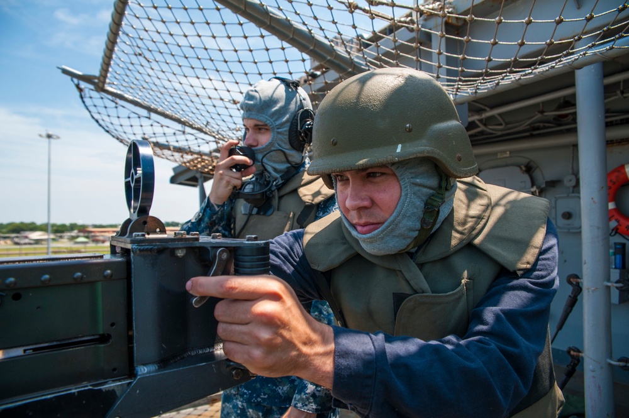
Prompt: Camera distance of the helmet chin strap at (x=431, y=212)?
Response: Roughly 32.1 inches.

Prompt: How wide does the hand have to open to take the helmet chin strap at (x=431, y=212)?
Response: Roughly 1.1 inches.

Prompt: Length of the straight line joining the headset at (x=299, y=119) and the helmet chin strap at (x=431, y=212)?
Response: Roughly 22.9 inches.

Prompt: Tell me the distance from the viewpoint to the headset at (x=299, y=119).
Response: Roughly 50.7 inches.

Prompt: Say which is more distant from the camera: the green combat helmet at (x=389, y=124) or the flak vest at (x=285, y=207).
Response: The flak vest.

